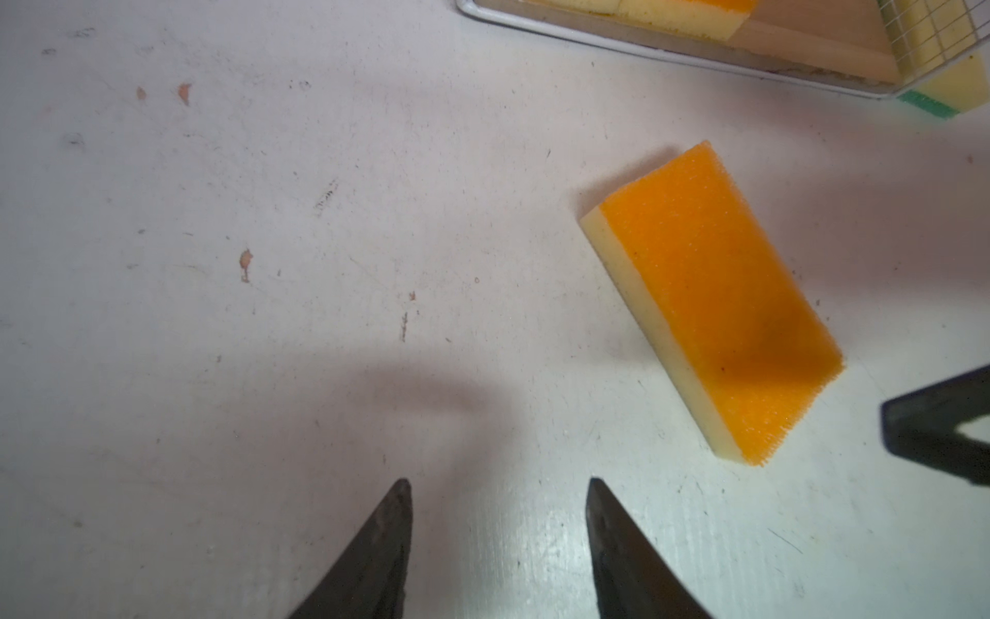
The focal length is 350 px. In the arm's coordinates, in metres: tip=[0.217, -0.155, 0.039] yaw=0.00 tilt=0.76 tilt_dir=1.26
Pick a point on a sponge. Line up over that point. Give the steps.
Sponge: at (740, 340)
Going straight down, the gripper lands at: (469, 478)
Error right in the picture ≈ 0.113 m
Error up in the picture ≈ 0.048 m
Picture right, in the arm's axes = (cos(yaw), sin(yaw)) = (cos(0.00), sin(0.00)) = (1.000, 0.000)
Picture up, in the arm's axes = (-sin(yaw), cos(yaw)) = (0.000, 1.000)
Move = error right × picture right + error up × picture up = 0.113 × (1.000, 0.000) + 0.048 × (0.000, 1.000) = (0.113, 0.048) m
Target = tip + move = (0.217, -0.155) + (0.113, 0.048) = (0.330, -0.107) m
Distance to move = √(0.113² + 0.048²) = 0.123 m
Lined up before moving (within 0.02 m)? 0.123 ≥ 0.02, so no
